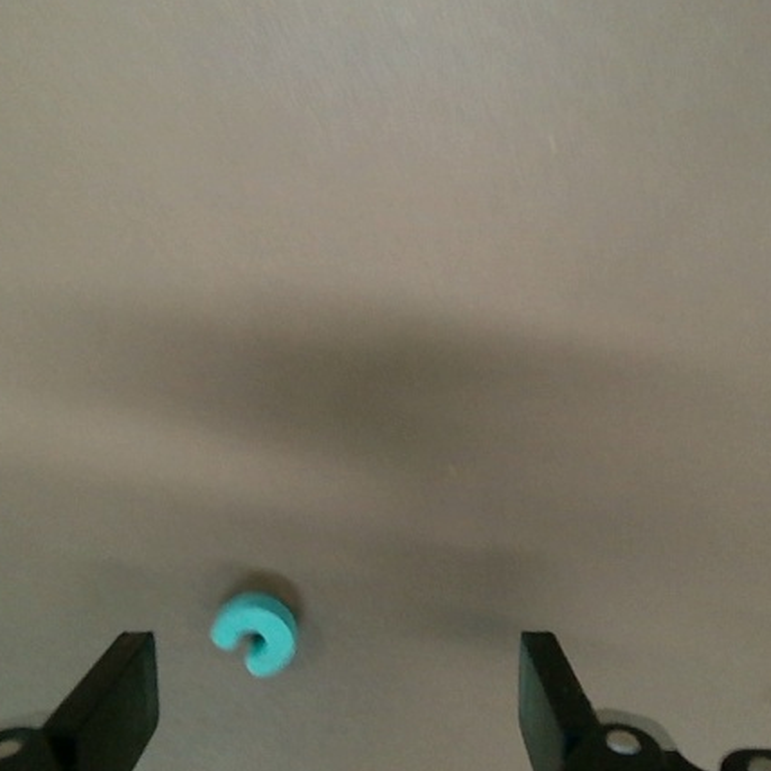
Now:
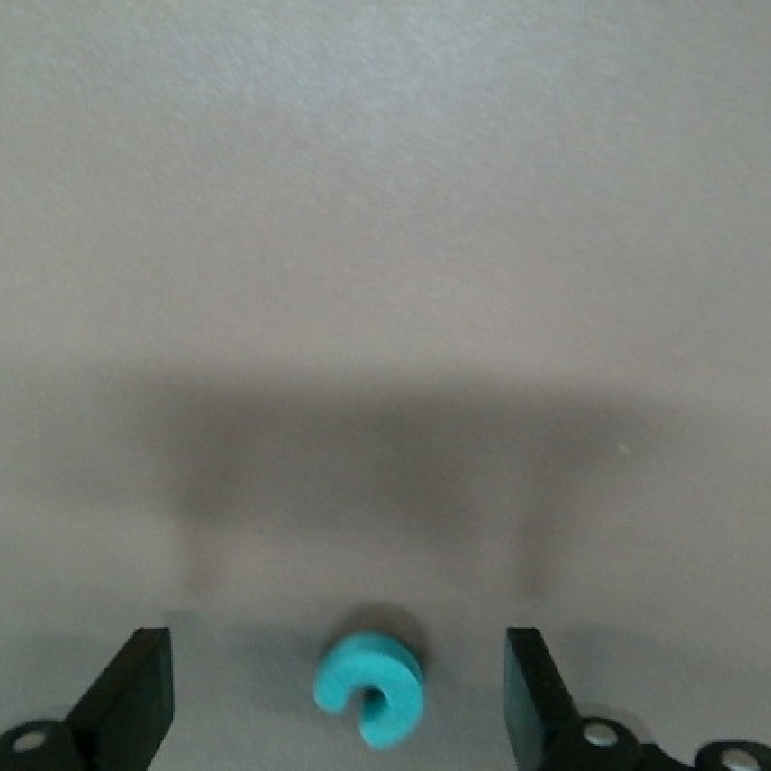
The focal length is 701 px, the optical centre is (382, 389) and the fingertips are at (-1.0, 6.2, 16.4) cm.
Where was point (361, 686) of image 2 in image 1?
[248, 632]
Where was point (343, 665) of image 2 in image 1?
[235, 615]
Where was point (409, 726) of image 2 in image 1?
[283, 661]
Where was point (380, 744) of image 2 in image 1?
[261, 674]
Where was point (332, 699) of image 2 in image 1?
[225, 640]
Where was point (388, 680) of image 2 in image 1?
[268, 629]
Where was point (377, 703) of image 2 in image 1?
[259, 644]
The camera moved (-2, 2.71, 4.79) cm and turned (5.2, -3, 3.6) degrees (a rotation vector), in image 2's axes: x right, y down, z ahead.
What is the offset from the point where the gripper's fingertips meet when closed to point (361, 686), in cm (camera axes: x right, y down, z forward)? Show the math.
Same point in image 1: (248, 632)
Lens distortion: small
Without the rotation = (248, 632) rotated by (-5.2, 3, -3.6) degrees = (299, 711)
Disparity in x = 299 - 361 = -62 px
Pixels from centre = 299 - 382 = -83 px
Depth = (focal length * move right - pixels from centre * move ahead) / disparity = (701 * (-2) - (-83) * 4.79) / (-62) = (-1402 - (-397.57)) / (-62) = -1004.43 / (-62) = 16.2 cm
Right of the camera = (x - centre x) * depth / focal length = (361 - 382) * 16.2 / 701 = -0.5 cm
Down from the camera = (y - centre y) * depth / focal length = (686 - 389) * 16.2 / 701 = 6.9 cm
Offset = (right, down, depth) - fingertips = (-0.5, 6.9, 16.2) - (-1.0, 6.2, 16.4) = (0.5, 0.7, -0.2) cm
Between the fingers? yes
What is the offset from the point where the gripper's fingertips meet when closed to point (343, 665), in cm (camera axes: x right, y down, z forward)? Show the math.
Same point in image 1: (235, 615)
Lens distortion: small
Without the rotation = (235, 615) rotated by (-5.2, 3, -3.6) degrees = (285, 693)
Disparity in x = 285 - 343 = -58 px
Pixels from centre = 285 - 382 = -97 px
Depth = (focal length * move right - pixels from centre * move ahead) / disparity = (701 * (-2) - (-97) * 4.79) / (-58) = (-1402 - (-464.63)) / (-58) = -937.37 / (-58) = 16.2 cm
Right of the camera = (x - centre x) * depth / focal length = (343 - 382) * 16.2 / 701 = -0.9 cm
Down from the camera = (y - centre y) * depth / focal length = (665 - 389) * 16.2 / 701 = 6.4 cm
Offset = (right, down, depth) - fingertips = (-0.9, 6.4, 16.2) - (-1.0, 6.2, 16.4) = (0.1, 0.2, -0.2) cm
Between the fingers? yes
